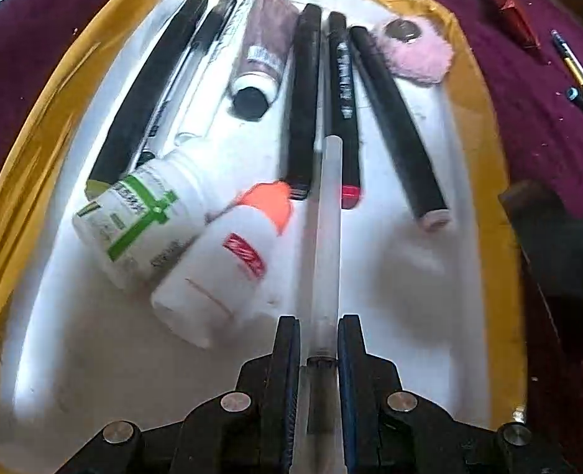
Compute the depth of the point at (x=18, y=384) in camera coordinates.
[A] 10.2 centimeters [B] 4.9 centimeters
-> A
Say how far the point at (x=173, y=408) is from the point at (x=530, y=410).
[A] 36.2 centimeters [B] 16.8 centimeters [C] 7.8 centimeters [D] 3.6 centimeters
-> B
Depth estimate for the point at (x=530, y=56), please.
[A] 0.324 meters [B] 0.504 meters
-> A
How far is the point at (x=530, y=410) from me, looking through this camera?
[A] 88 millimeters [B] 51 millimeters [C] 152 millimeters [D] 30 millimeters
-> C
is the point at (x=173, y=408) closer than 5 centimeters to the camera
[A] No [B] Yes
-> A
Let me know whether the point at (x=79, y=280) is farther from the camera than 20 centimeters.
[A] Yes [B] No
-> B
